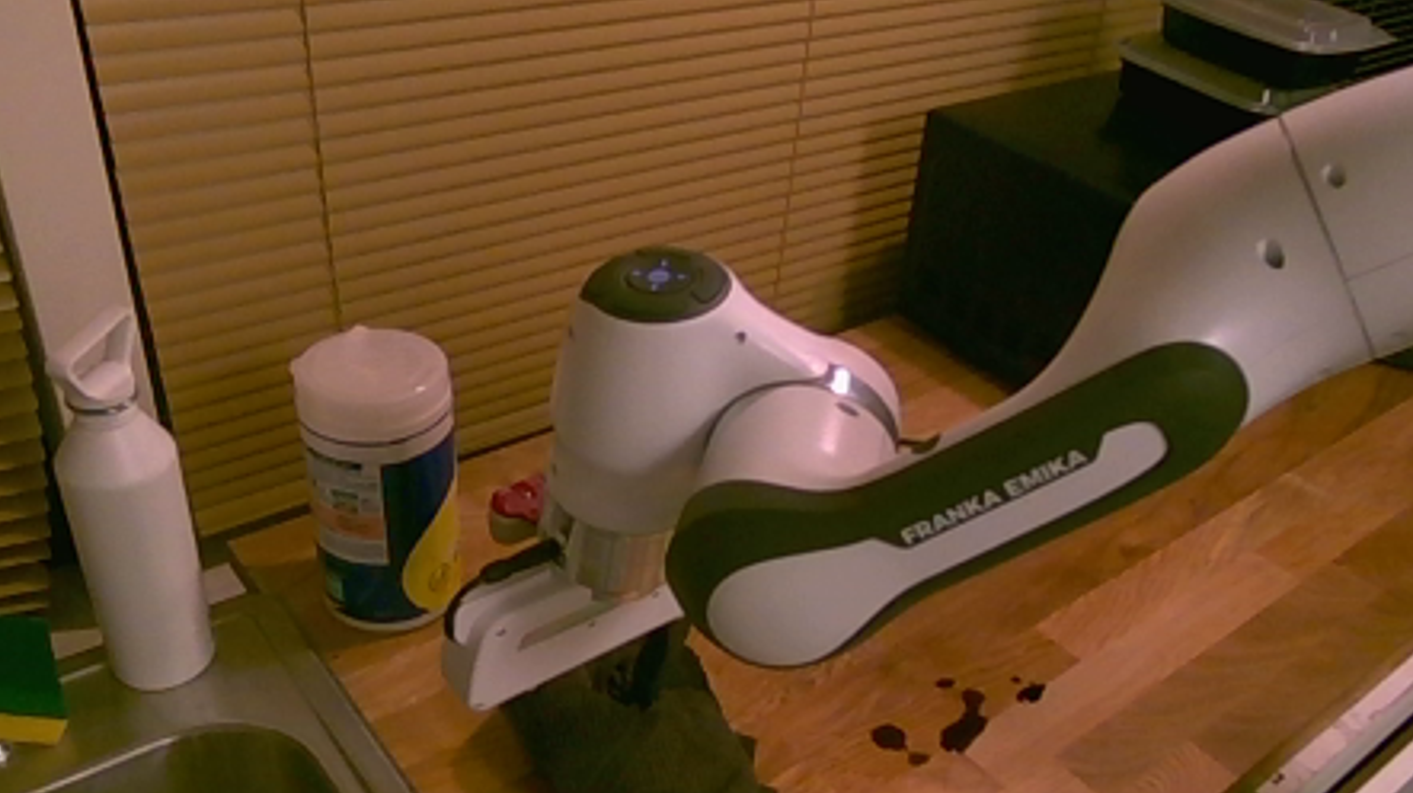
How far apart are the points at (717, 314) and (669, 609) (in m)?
0.237
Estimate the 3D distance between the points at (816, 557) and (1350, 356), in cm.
23.2
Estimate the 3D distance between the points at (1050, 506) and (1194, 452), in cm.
6.0
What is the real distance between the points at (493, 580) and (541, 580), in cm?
3.2
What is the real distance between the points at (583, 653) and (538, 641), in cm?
4.3
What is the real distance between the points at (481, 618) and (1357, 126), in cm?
46.5
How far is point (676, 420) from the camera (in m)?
0.615
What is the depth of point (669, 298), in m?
0.596
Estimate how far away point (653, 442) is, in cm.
62.0
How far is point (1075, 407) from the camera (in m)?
0.505
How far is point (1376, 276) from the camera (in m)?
0.493
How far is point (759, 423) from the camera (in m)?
0.601
